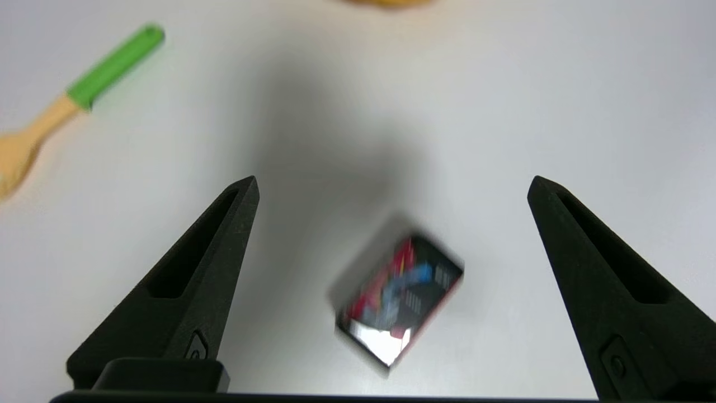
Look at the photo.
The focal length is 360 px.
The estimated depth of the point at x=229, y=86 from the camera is 269 mm.
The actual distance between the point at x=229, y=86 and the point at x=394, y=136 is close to 128 mm.
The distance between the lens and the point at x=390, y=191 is 268 mm.
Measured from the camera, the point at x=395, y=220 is 267 mm away.
